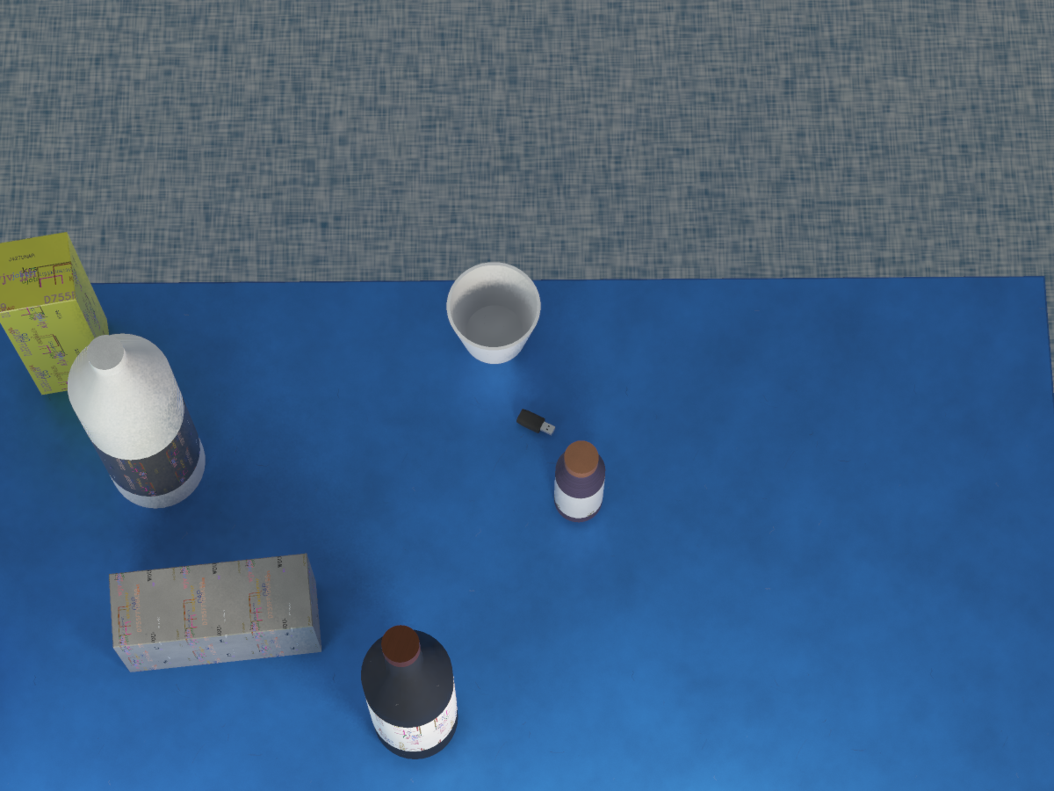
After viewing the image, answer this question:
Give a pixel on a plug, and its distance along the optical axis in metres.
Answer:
(534,422), 2.351 metres

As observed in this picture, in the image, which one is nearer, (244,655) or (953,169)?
(244,655)

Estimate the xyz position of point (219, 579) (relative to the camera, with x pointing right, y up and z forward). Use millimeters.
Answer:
(-268, -160, 2210)

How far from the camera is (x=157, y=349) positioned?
2.13 metres

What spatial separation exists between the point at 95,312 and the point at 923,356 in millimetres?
769

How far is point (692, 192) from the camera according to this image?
10.550 feet

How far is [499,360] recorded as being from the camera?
2365mm

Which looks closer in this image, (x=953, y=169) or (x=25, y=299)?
(x=25, y=299)

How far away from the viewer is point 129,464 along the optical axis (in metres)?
2.20

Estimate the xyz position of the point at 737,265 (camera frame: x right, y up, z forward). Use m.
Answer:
(0.264, 0.162, 3.185)

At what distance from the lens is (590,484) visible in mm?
2236

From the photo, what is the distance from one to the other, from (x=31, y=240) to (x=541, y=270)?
1097 millimetres

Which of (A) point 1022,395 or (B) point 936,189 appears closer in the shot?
(A) point 1022,395

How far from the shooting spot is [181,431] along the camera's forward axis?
86.88 inches

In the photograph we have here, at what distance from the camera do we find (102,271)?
10.437ft

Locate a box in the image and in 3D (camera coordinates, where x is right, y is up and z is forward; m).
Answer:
(47, 307), at (-0.409, 0.075, 2.167)

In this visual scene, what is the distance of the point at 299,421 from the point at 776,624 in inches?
18.81

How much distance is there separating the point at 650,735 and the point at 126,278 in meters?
1.18

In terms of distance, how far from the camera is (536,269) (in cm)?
318.3
